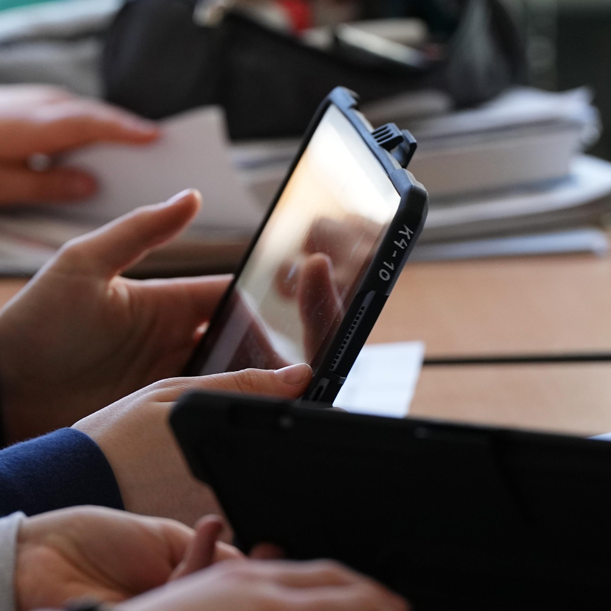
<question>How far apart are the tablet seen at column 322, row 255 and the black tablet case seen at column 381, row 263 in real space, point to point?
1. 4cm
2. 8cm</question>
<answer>2</answer>
